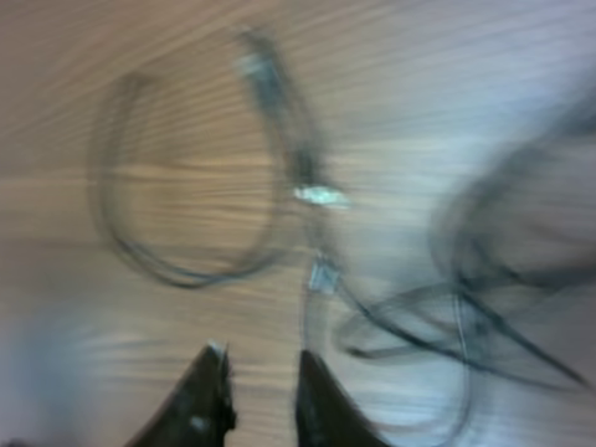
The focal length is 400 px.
The real-world distance between the spot at (188, 248) and the spot at (442, 374) is approximately 221 millimeters.
The vector from the spot at (250, 333) to the spot at (363, 234) has a length of 130 millimeters.
The estimated depth of the spot at (363, 234) from the camera is 279 millimeters.
As far as I can tell, the spot at (442, 374) is 268 millimeters from the camera.
